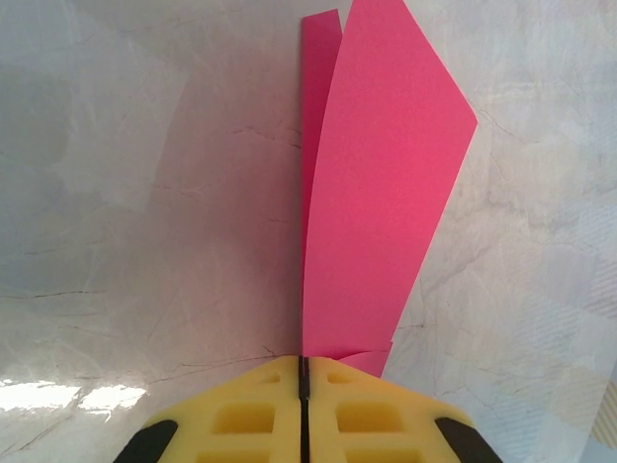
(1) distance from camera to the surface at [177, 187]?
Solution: Measured from the camera, the surface at [177, 187] is 4.5in away.
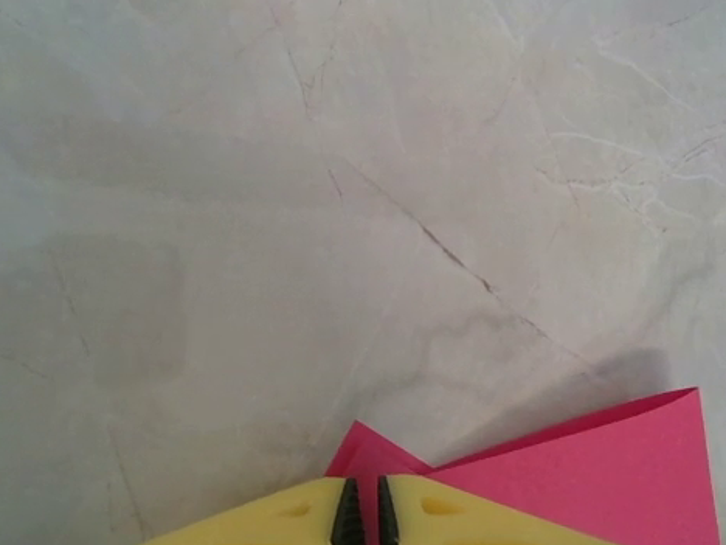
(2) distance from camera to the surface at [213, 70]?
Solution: Measured from the camera, the surface at [213, 70] is 3.5in away.
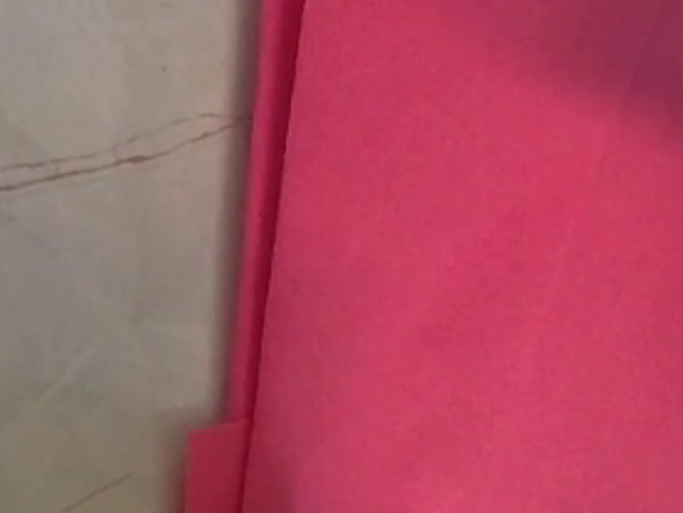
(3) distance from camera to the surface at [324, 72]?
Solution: Measured from the camera, the surface at [324, 72] is 3.5in away.
